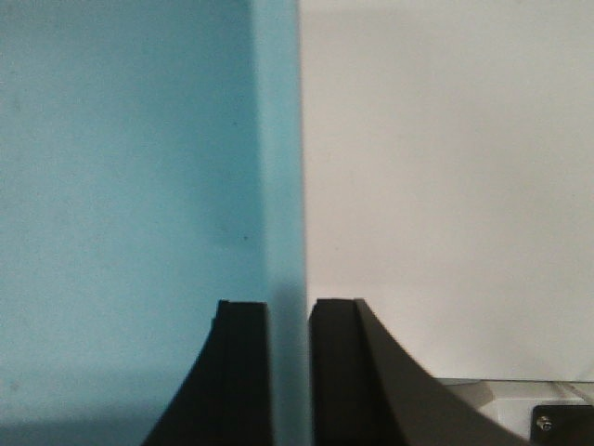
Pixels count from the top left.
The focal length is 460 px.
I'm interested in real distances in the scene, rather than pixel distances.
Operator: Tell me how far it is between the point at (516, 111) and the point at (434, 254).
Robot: Somewhere around 11.4 cm.
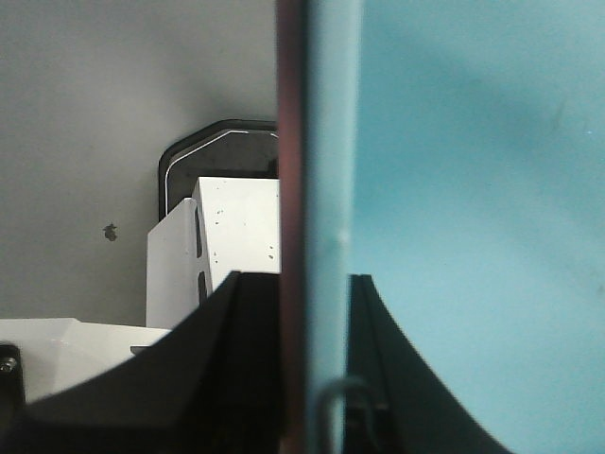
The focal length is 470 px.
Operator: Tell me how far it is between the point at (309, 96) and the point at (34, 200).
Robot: Somewhere around 110.7 cm.
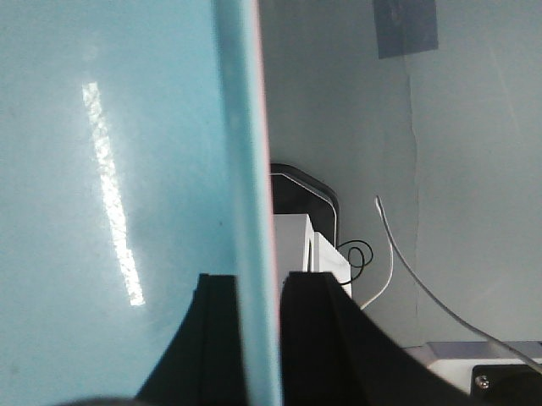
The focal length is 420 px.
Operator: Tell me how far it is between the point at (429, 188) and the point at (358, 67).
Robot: Somewhere around 32.2 cm.
